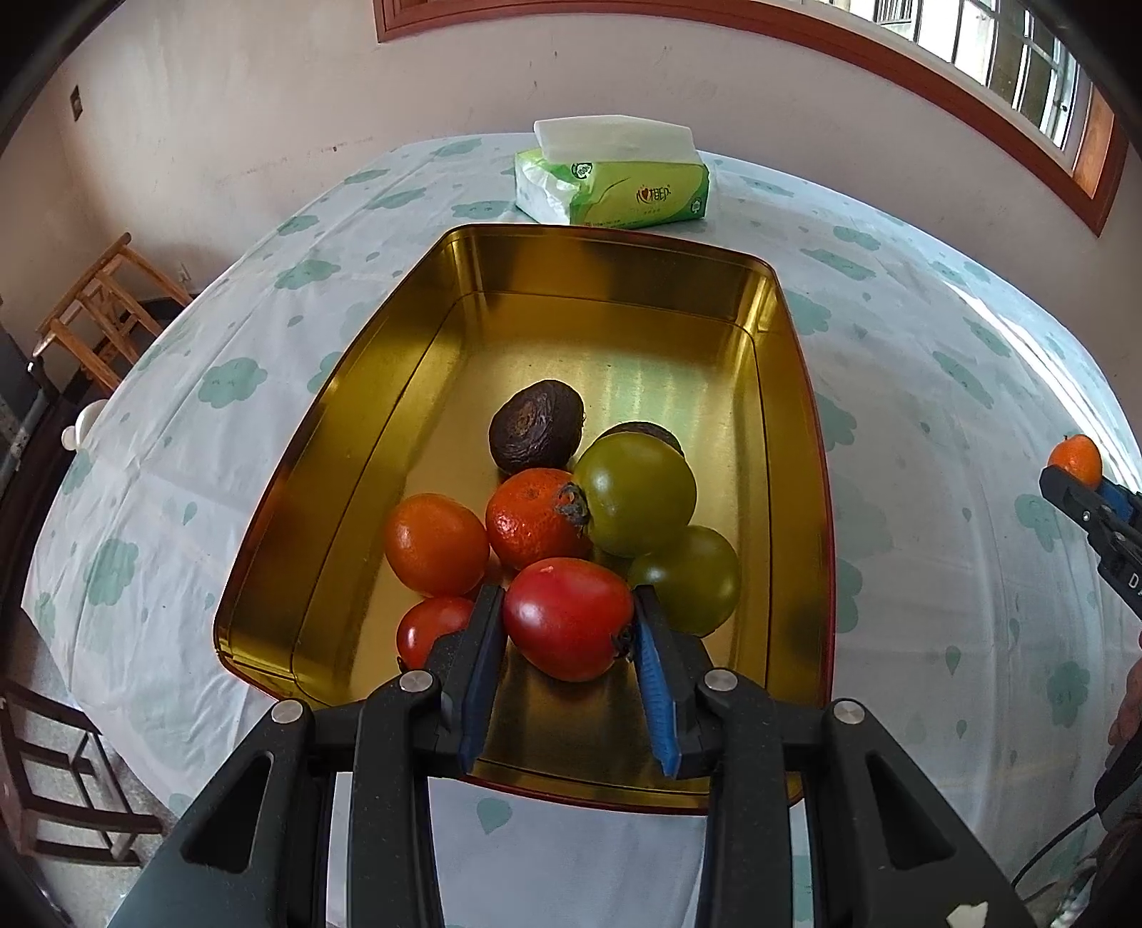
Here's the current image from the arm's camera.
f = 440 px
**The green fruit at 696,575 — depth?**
about 12.2 centimeters

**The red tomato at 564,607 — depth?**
about 10.0 centimeters

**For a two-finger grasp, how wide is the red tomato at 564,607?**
about 2.9 centimeters

